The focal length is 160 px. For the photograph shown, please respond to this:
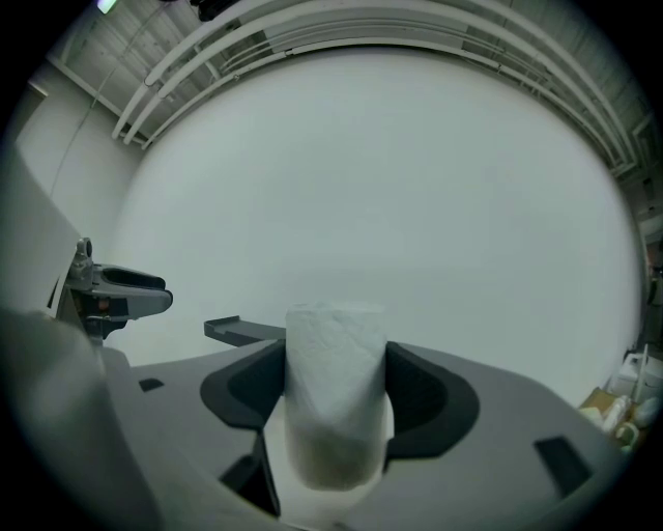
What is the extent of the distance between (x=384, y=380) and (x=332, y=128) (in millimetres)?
475

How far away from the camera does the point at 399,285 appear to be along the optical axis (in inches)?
9.47

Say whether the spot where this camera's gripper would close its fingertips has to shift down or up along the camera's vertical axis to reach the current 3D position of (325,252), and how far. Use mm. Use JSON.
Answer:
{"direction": "up", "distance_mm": 73}

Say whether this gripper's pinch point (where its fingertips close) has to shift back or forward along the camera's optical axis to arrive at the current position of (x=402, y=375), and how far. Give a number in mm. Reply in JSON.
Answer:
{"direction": "back", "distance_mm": 30}

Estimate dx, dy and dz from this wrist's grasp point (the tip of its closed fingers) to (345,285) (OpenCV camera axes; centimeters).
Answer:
(2.7, -1.7, 14.9)

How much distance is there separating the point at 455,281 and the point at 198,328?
559 millimetres

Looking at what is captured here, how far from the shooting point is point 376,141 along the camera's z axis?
0.286m

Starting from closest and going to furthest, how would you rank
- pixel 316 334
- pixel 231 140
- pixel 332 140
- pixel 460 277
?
pixel 316 334 → pixel 460 277 → pixel 332 140 → pixel 231 140

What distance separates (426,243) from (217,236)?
446 millimetres

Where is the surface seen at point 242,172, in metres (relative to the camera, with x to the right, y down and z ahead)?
(-0.237, -0.240, 0.343)

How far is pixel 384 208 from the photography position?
260 millimetres

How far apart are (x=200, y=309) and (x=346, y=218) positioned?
398mm

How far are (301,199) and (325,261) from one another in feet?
0.442

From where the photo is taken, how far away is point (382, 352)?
0.313 ft

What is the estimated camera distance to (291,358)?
94mm

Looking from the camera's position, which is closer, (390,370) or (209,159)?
(390,370)

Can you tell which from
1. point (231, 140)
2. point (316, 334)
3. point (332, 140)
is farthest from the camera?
point (231, 140)

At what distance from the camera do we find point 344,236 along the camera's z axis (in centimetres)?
26.7

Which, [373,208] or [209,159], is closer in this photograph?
[373,208]

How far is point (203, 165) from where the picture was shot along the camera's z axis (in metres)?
0.392

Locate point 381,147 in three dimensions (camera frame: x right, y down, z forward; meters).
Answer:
(0.103, -0.247, 0.281)

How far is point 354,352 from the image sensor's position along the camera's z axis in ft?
0.289

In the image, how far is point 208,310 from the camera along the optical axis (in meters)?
0.301

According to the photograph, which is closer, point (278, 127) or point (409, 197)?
point (409, 197)

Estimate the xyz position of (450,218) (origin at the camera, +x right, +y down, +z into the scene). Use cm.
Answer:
(21.1, -8.2, 23.8)

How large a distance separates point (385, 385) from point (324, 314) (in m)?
0.072

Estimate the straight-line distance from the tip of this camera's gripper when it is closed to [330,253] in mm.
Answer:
176
